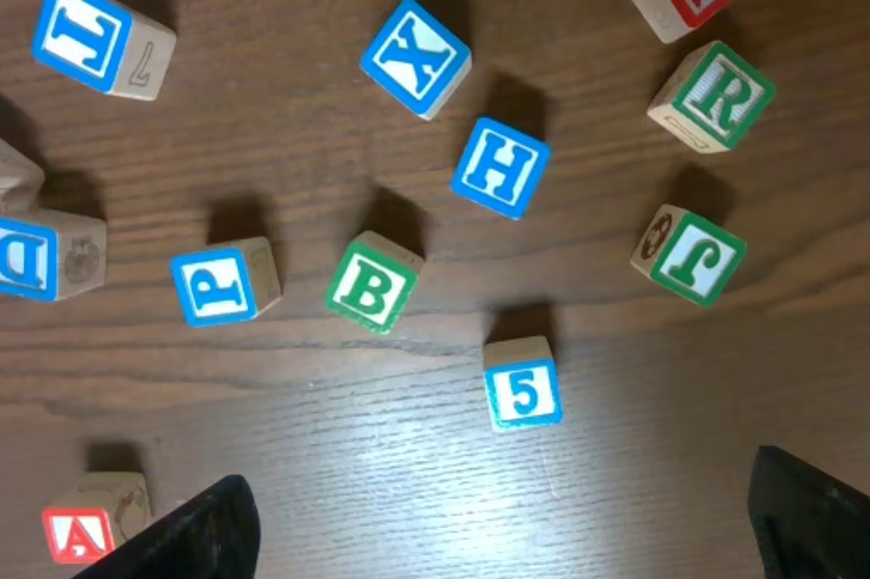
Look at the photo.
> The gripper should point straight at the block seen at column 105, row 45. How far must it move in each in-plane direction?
5.4 inches left, then 2.9 inches up
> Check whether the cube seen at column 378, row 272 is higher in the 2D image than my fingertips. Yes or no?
Yes
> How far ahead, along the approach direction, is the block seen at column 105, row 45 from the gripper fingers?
5.7 inches
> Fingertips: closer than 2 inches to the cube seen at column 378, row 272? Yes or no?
No
